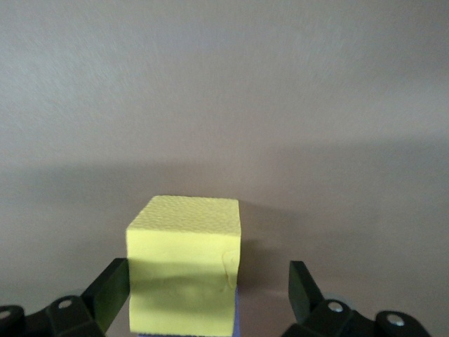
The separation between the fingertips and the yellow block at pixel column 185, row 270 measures 2.8 cm.
